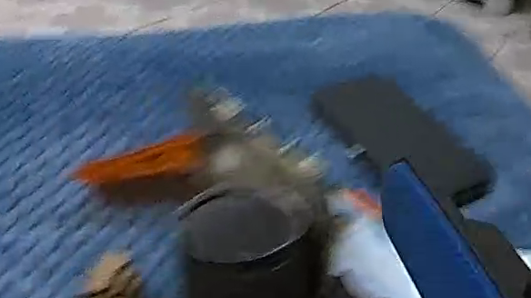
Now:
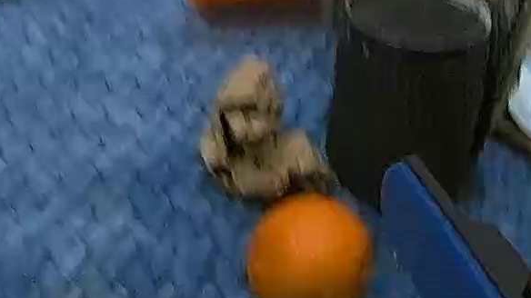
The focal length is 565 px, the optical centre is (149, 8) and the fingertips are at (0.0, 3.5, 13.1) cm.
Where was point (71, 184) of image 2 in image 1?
out of view
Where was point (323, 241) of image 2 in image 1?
out of view
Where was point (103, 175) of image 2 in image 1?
out of view
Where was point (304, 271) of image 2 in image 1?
out of view
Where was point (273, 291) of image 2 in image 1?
out of view
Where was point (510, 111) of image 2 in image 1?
[346, 282]
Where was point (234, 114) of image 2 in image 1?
out of view
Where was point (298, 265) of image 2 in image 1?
out of view
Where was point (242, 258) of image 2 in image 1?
out of view
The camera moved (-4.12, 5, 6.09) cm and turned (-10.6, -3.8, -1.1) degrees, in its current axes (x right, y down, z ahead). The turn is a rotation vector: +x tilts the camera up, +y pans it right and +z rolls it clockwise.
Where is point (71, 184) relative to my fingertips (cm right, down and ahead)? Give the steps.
Same point in image 1: out of view, so can't triangulate
Depth ≈ 21.4 cm
Right of the camera ≈ -3.1 cm
Down from the camera ≈ 7.0 cm
From the fingertips = (right, down, depth) - fingertips = (-3.1, 7.0, 21.4) - (0.0, 3.5, 13.1) = (-3.1, 3.5, 8.3) cm
Between the fingers? no
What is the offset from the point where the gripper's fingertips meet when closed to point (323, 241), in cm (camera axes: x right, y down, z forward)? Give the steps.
Same point in image 1: out of view, so can't triangulate
Depth ≈ 16.0 cm
Right of the camera ≈ 5.5 cm
Down from the camera ≈ 7.3 cm
From the fingertips = (right, down, depth) - fingertips = (5.5, 7.3, 16.0) - (0.0, 3.5, 13.1) = (5.5, 3.8, 2.9) cm
Between the fingers? no
